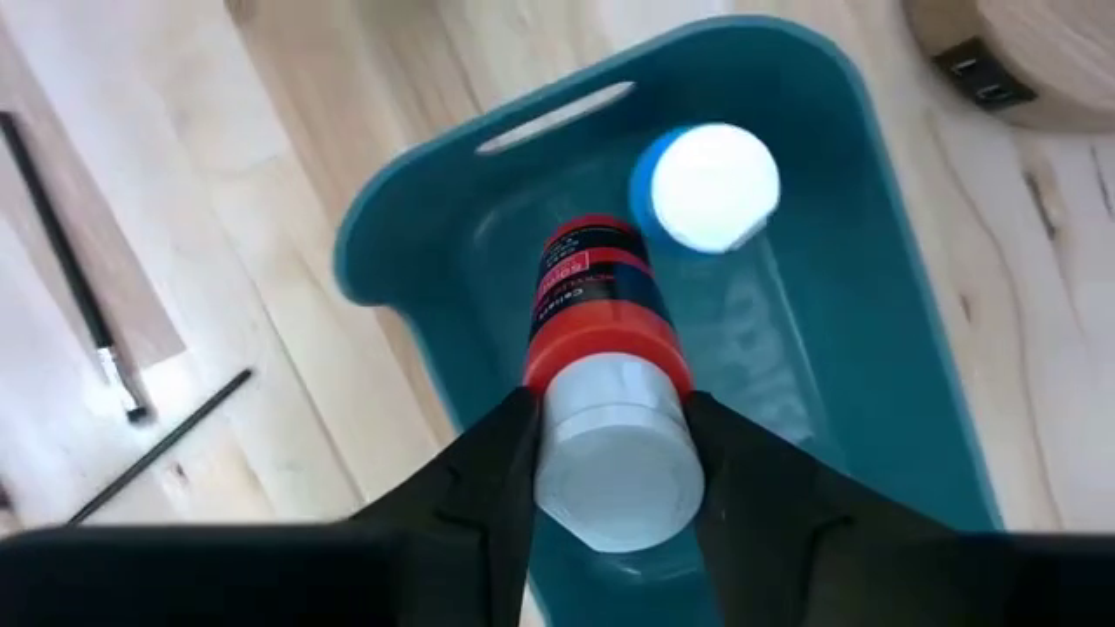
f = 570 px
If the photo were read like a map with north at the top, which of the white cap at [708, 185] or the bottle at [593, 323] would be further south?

the bottle

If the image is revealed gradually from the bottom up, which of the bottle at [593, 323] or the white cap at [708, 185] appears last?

the white cap

